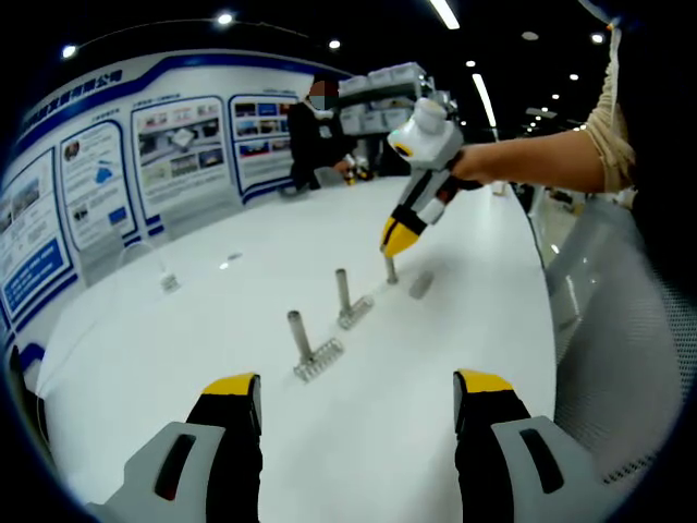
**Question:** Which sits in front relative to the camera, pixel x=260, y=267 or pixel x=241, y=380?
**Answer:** Pixel x=241, y=380 is nearer the lens.

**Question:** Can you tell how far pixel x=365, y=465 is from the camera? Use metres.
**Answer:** Looks like 0.115 m.

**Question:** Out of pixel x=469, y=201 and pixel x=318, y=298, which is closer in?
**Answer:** Pixel x=318, y=298 is the nearer one.

